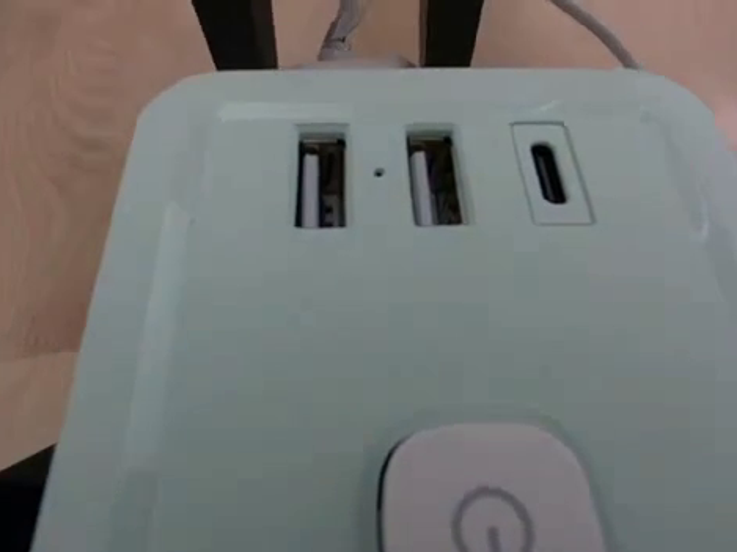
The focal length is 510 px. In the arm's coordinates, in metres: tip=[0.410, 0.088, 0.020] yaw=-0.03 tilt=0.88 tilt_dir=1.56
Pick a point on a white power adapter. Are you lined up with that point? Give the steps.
White power adapter: pixel (458, 353)
Where the gripper would land if lowered straight down: (385, 392)
Error right in the image ≈ 0.002 m
Error up in the image ≈ -0.021 m, ignoring height (the point only appears above the landing spot because of the viewpoint)
Image right, in the arm's axes = (cos(yaw), sin(yaw)) = (cos(-0.03), sin(-0.03)) = (1.000, -0.030)
Image up, in the arm's axes = (-sin(yaw), cos(yaw)) = (0.030, 1.000)
Move = error right * image right + error up * image up = 0.002 * (1.000, -0.030) + (-0.021) * (0.030, 1.000) = (0.001, -0.021) m
Target = tip + move = (0.410, 0.088) + (0.001, -0.021) = (0.411, 0.067) m
Distance to move = sqrt(0.001^2 + (-0.021)^2) = 0.021 m
Lined up (within 0.02 m)? 0.021 >= 0.02, so no
